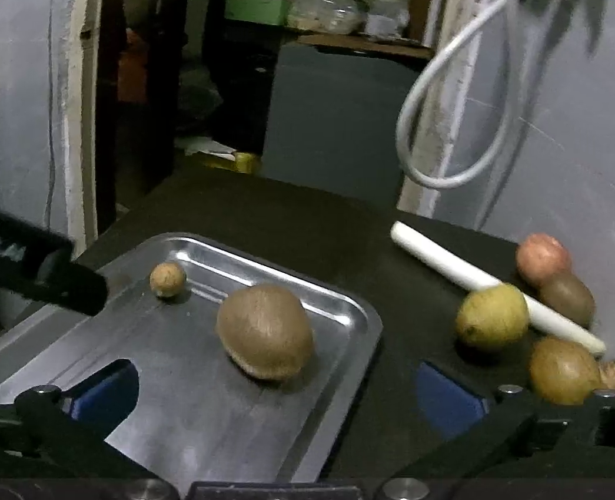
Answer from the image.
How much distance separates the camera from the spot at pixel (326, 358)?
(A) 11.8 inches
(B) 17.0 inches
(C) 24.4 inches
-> (A)
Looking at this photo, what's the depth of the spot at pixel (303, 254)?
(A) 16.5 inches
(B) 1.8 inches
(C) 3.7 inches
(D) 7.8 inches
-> (A)
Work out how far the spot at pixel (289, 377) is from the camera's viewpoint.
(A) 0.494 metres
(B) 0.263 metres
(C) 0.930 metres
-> (B)
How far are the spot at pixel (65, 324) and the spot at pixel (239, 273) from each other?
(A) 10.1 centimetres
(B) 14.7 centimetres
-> (B)
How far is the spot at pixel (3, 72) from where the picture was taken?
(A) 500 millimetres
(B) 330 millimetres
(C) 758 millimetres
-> (C)
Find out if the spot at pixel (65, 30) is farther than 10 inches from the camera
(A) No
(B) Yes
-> (B)
